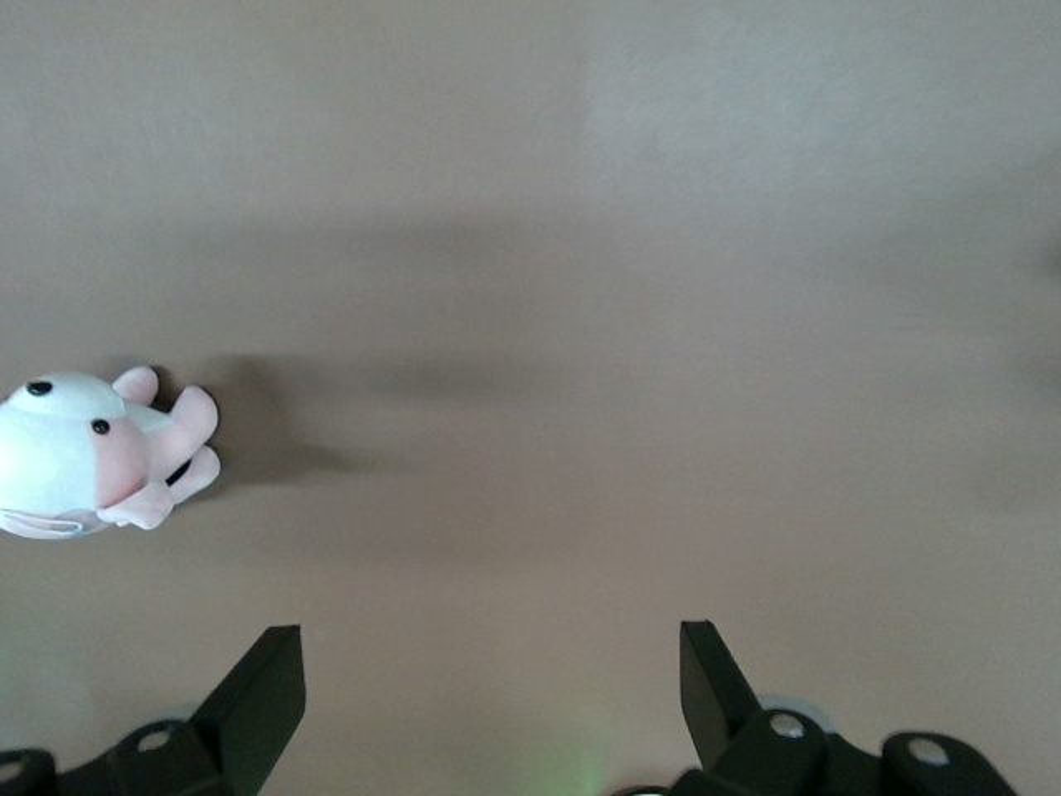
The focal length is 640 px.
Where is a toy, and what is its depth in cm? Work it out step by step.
Location: (93, 460)
Edge pixels: (101, 380), (113, 525)
Apparent span = √((113 - 101)² + (525 - 380)²) = 145 px
Actual span ≈ 10.2 cm
Distance = focal length × actual span / apparent span = 640 × 10.2 / 145 = 45.0 cm
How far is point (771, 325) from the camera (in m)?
0.486
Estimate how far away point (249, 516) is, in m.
0.589
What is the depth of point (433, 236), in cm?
48.6
